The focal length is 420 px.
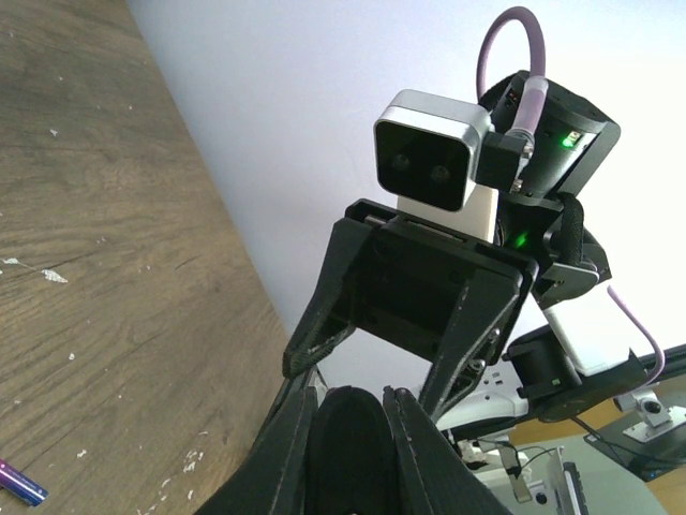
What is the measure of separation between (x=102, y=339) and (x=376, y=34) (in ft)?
2.087

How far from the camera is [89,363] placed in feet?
1.188

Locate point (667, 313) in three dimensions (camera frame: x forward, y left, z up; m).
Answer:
(0.797, -0.614, -0.101)

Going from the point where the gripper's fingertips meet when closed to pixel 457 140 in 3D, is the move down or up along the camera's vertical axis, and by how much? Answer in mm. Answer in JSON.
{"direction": "up", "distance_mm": 81}

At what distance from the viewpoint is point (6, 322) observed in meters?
0.308

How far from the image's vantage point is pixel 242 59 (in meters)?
0.750

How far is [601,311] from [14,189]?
529mm

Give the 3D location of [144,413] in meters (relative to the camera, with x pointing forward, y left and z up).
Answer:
(0.398, 0.194, -0.146)

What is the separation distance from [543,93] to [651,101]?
0.688 meters

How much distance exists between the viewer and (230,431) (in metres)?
0.517

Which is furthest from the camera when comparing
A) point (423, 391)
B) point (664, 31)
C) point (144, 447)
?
point (664, 31)

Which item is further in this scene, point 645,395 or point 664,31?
point 645,395

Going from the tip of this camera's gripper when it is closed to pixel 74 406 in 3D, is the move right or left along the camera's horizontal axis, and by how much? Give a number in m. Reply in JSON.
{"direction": "left", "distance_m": 0.220}

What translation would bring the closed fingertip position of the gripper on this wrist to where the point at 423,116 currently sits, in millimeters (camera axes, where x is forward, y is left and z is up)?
(71, -30, 92)

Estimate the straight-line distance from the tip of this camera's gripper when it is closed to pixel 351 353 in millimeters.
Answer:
796

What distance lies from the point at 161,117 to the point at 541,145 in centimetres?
60.7

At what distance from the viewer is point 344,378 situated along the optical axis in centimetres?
89.1

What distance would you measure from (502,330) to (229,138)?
2.327 ft

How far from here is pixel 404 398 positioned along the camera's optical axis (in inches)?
3.26

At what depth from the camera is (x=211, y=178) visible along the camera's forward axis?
29.52 inches

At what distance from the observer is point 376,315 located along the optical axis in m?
0.232

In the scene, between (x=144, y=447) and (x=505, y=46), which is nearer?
(x=144, y=447)

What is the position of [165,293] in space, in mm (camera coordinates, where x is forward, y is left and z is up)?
(500, 217, -39)

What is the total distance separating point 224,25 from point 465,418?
745 millimetres

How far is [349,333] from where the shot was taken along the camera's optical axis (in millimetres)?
232

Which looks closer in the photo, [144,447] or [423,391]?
[423,391]

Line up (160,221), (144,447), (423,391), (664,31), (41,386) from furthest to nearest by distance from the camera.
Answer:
(664,31) → (160,221) → (144,447) → (41,386) → (423,391)
